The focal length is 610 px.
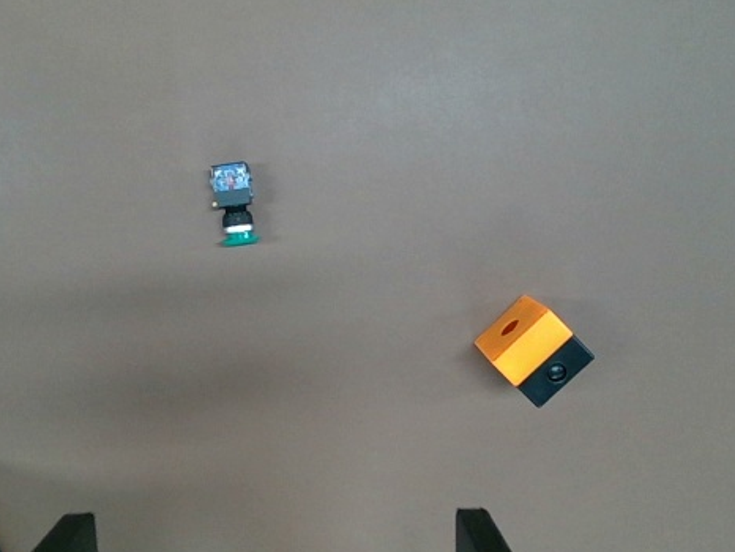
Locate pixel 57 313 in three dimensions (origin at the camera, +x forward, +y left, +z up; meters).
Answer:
(0.608, 0.322, -0.039)

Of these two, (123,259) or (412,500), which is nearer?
(123,259)

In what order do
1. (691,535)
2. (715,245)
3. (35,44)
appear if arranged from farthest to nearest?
1. (691,535)
2. (715,245)
3. (35,44)

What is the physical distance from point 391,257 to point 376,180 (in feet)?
0.258

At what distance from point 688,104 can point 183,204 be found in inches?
19.65

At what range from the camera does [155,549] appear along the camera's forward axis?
0.661m

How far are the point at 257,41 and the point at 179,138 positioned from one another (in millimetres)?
119

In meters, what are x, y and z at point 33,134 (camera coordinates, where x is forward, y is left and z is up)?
(0.578, 0.328, 0.139)

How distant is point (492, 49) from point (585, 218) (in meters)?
0.188

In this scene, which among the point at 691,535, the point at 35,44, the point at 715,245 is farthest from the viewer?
the point at 691,535

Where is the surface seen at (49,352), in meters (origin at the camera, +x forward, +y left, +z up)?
(0.615, 0.335, -0.081)

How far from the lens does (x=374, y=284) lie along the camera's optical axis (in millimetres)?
626

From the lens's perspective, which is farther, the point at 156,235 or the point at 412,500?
the point at 412,500

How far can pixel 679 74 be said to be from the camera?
24.00 inches

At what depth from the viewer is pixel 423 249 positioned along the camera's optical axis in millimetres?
623

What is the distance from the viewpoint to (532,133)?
61.0 centimetres

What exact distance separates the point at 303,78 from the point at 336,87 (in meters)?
0.033

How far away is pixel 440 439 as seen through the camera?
2.163ft

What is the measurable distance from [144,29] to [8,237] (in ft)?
0.816

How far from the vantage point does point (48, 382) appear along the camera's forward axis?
0.620 meters

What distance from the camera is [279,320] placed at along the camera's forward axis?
62.6 centimetres

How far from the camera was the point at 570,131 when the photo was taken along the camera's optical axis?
612 millimetres
